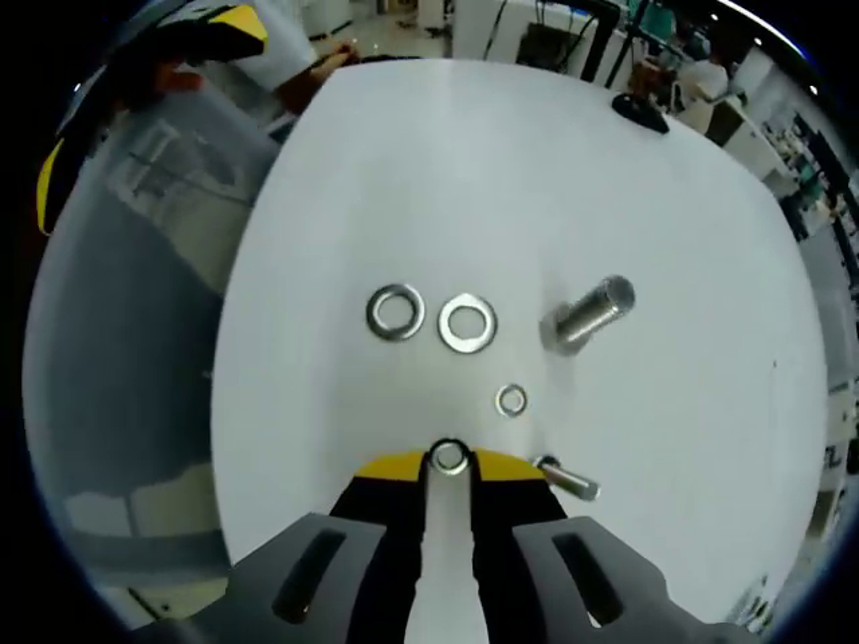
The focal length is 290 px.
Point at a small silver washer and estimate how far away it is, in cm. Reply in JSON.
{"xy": [463, 345], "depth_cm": 16.0}
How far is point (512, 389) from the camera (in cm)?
15.4
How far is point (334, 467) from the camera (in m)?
0.14
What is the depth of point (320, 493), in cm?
13.6
